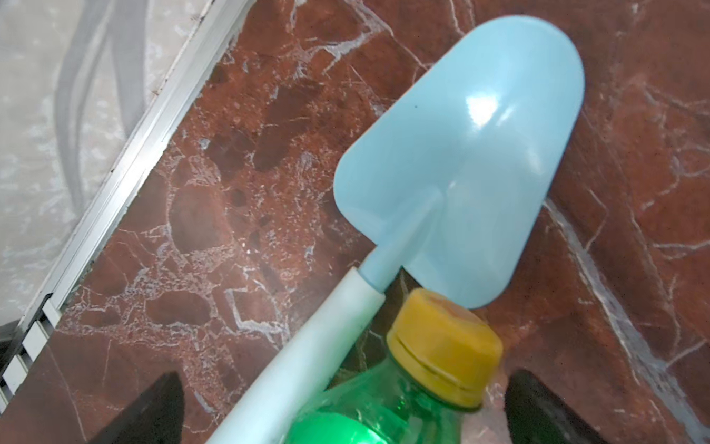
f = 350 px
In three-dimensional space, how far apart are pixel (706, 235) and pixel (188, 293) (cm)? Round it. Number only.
21
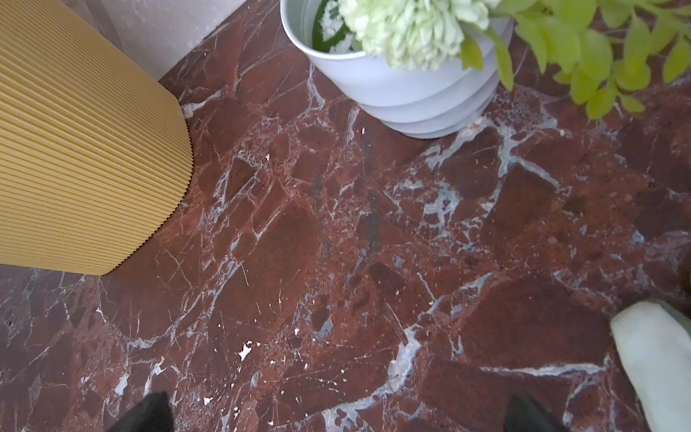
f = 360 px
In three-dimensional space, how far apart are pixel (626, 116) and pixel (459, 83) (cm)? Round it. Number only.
10
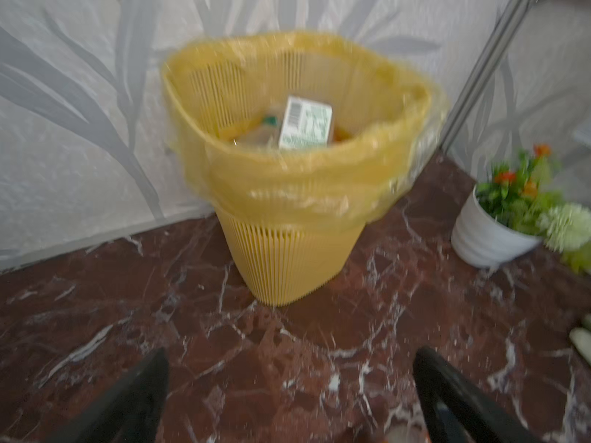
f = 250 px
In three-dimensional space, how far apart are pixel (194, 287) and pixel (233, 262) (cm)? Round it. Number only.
8
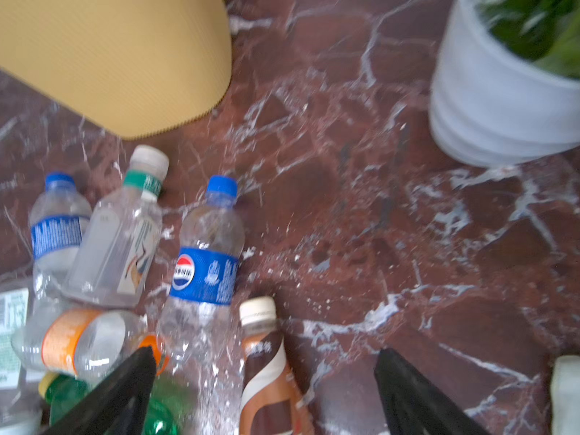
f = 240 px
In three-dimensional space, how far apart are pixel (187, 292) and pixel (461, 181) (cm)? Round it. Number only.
25
